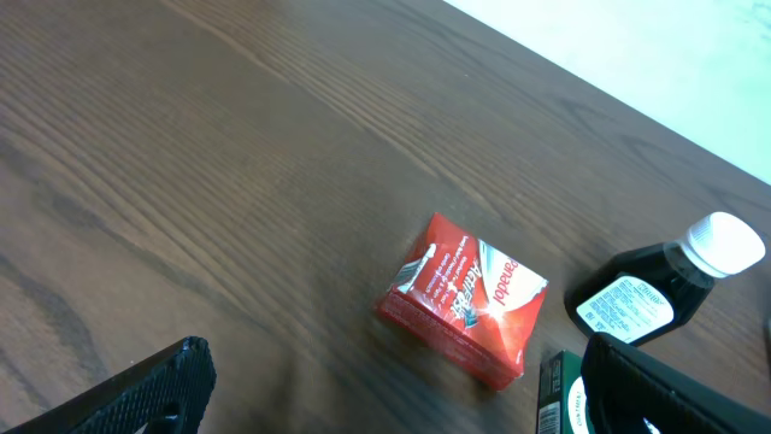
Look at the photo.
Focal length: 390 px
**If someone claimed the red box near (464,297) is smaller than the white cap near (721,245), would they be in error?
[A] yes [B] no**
[A] yes

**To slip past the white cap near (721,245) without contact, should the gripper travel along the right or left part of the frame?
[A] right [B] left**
[B] left

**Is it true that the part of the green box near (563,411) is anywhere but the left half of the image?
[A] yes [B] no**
[A] yes

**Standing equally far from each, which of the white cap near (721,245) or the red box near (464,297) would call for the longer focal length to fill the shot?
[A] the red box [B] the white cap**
[B] the white cap

